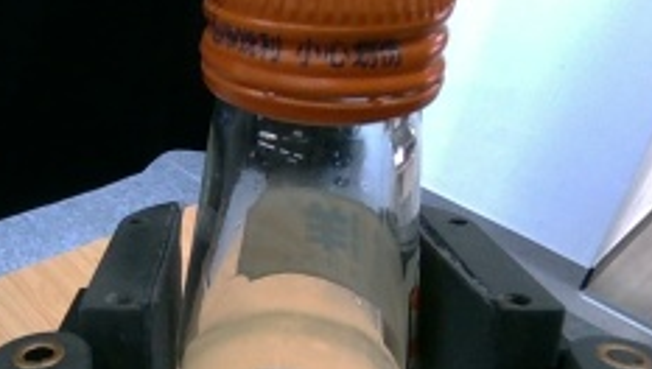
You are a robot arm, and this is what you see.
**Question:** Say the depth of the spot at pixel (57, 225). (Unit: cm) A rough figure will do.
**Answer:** 151 centimeters

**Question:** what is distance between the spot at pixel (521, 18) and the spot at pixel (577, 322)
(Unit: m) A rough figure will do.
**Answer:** 0.83 meters

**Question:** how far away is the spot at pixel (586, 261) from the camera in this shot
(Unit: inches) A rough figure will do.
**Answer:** 72 inches

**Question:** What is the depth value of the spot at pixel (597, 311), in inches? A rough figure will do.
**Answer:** 70 inches

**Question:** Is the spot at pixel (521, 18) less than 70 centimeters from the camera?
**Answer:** No

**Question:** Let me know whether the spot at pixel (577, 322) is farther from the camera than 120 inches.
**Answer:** No

